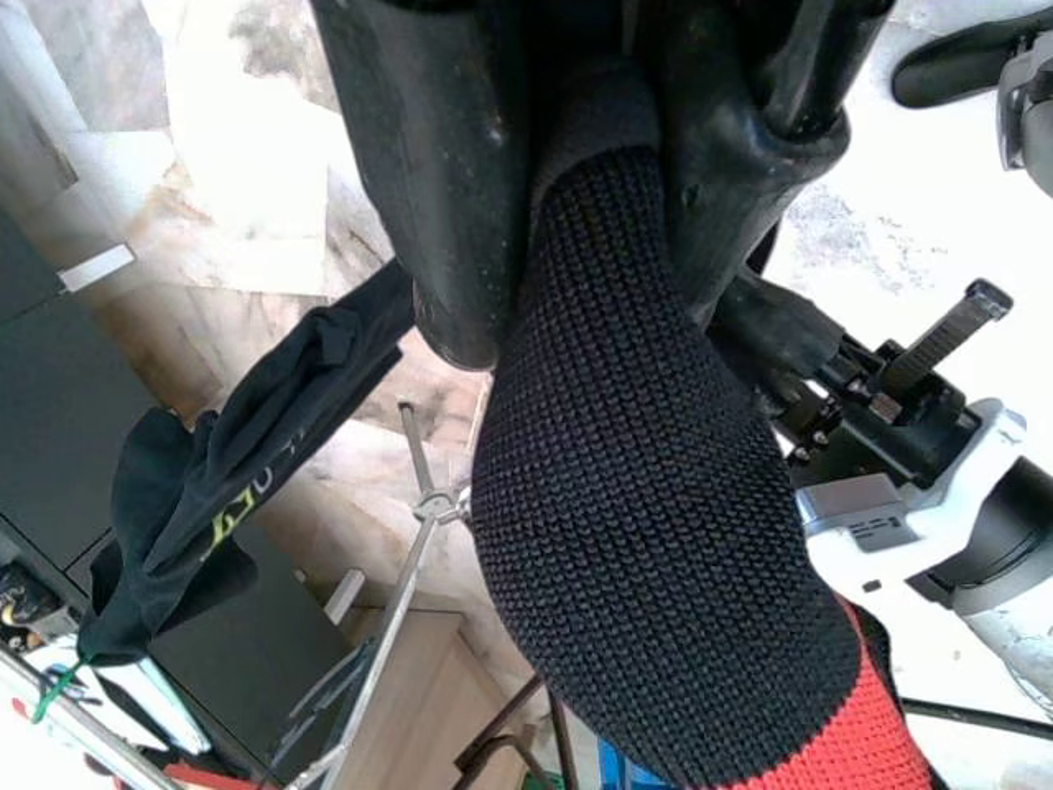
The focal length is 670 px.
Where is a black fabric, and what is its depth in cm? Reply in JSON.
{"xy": [655, 588], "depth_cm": 5.7}
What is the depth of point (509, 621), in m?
0.063
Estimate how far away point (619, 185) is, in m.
0.058
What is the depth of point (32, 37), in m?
0.950
